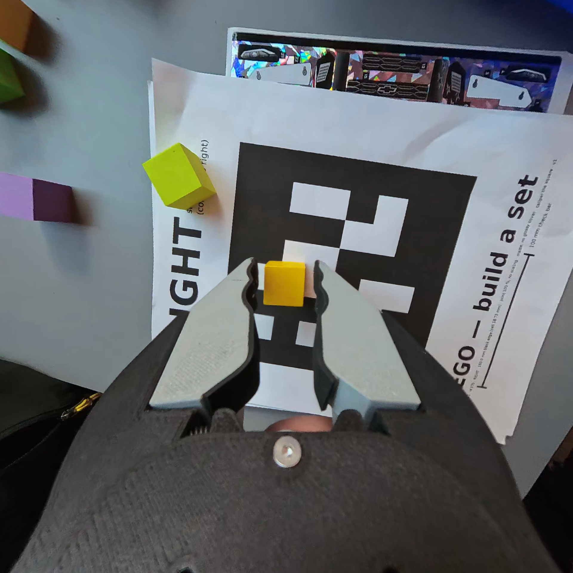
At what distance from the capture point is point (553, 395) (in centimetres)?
17.8

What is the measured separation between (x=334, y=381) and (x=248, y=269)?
73 millimetres

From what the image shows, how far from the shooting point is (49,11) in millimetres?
144

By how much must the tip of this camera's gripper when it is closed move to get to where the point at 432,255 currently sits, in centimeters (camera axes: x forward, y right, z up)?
(0.9, 9.9, 0.7)

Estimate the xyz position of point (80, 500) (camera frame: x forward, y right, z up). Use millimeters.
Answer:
(46, -39, -41)

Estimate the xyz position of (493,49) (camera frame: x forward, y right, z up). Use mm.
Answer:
(137, 118, 135)

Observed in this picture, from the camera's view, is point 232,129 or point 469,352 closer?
point 232,129

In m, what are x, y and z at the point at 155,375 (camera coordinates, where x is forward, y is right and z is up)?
(0.070, -0.038, -0.026)

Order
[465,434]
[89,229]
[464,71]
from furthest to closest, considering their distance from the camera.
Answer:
[89,229]
[464,71]
[465,434]

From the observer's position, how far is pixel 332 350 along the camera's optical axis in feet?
0.256

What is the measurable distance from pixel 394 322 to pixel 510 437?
0.196 metres

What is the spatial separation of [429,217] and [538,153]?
6.9 cm

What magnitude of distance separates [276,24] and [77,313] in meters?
0.236

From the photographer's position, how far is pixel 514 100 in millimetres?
141

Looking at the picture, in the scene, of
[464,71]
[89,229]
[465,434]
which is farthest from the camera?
[89,229]

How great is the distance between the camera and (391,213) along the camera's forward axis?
158 mm

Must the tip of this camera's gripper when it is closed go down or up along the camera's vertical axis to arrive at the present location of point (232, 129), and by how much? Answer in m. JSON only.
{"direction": "up", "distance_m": 0.085}

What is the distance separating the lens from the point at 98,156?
160 millimetres

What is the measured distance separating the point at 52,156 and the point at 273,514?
0.232 m

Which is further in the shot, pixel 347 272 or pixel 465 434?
pixel 347 272

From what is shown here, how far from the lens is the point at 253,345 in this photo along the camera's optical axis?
8.0cm

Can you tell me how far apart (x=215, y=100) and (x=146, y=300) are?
14.2 cm

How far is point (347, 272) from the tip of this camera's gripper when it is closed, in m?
0.045

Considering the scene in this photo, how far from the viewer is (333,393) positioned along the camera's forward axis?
71 mm

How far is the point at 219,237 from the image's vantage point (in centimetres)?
16.7

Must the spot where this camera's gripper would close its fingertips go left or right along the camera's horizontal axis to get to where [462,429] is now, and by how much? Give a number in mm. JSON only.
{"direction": "right", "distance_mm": 43}
